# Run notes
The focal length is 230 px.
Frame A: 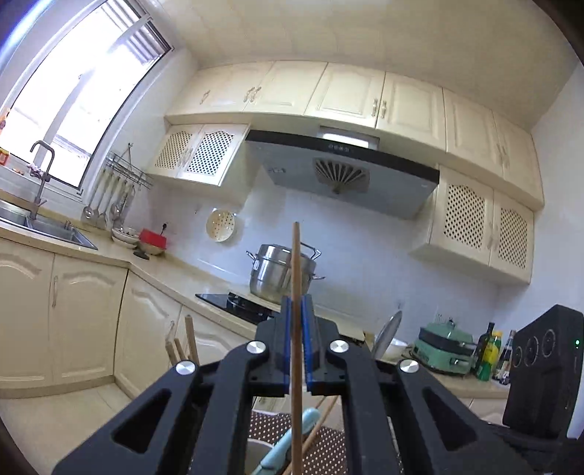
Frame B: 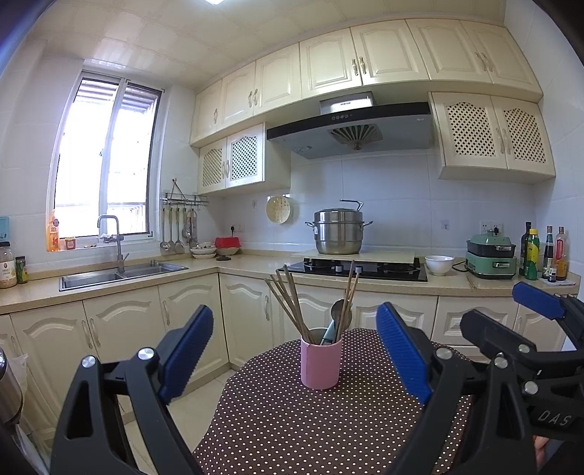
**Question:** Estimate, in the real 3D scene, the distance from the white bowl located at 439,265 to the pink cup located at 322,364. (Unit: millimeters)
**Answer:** Approximately 799 mm.

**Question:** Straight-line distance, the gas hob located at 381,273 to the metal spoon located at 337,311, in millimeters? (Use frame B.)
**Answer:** Approximately 690 mm.

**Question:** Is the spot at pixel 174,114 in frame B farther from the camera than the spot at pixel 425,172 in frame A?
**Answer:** Yes.

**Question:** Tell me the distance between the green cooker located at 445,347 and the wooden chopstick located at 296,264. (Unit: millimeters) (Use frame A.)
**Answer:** Approximately 911 mm.

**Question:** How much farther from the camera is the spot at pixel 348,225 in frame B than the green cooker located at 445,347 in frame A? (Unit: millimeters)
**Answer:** 491 mm.

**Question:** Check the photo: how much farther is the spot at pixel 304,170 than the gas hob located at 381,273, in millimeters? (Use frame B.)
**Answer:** Approximately 638 mm.

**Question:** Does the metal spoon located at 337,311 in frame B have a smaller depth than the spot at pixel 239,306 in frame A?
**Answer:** Yes.

